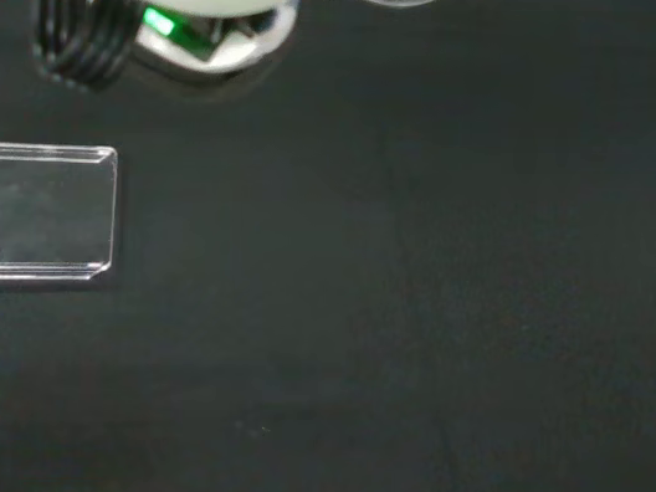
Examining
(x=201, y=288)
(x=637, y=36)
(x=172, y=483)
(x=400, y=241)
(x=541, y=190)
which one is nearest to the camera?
(x=172, y=483)

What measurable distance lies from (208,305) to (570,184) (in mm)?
278

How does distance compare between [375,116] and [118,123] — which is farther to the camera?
[375,116]

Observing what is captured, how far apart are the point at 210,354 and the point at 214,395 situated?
0.082 feet

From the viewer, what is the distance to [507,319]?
46.0 cm

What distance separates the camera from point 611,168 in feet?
1.847

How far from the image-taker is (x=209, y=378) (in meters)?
0.405

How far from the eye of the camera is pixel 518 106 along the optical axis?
59.2 cm

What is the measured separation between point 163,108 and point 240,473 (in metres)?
0.268

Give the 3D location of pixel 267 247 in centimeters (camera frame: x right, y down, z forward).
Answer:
(-3.7, 0.1, 46.7)

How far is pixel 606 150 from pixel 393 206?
0.187m

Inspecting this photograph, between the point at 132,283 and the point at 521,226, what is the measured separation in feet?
0.839

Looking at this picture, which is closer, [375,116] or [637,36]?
[375,116]

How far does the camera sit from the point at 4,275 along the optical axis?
42.7cm

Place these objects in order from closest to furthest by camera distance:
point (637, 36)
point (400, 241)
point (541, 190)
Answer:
point (400, 241), point (541, 190), point (637, 36)

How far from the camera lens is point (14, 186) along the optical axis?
46.6 centimetres

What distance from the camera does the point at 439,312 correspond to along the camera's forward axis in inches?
17.95

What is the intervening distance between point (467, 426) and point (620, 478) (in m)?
0.085

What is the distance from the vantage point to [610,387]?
0.441 meters

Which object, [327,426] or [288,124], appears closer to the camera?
[327,426]

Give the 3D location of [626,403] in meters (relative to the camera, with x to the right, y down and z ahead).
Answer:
(0.172, 0.091, 0.435)

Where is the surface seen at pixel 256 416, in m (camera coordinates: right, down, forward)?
(-0.037, 0.089, 0.396)

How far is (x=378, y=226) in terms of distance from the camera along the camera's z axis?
49.2 cm
